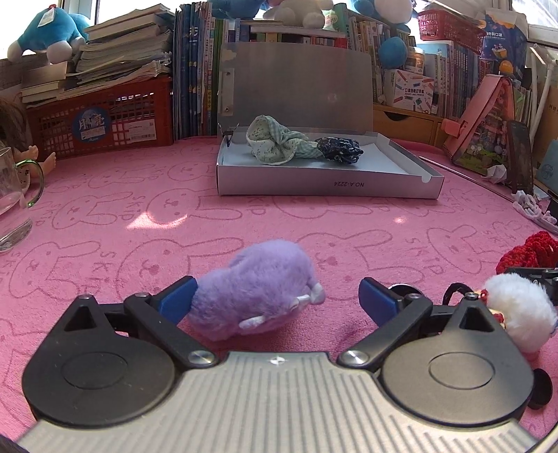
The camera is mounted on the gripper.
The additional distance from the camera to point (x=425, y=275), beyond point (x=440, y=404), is 0.154 m.
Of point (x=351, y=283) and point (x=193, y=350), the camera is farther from point (x=351, y=283).
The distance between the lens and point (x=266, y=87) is 0.469 m.
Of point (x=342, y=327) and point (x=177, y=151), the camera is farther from point (x=177, y=151).
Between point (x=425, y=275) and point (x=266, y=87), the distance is 0.439 m.
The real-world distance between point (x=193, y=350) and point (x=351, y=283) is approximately 0.144 m.
